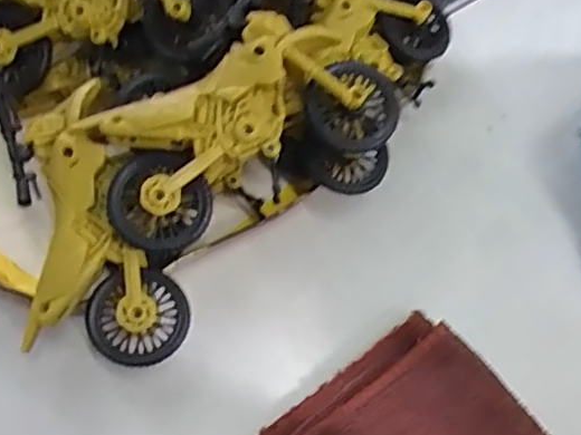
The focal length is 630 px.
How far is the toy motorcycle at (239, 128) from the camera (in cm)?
24.3
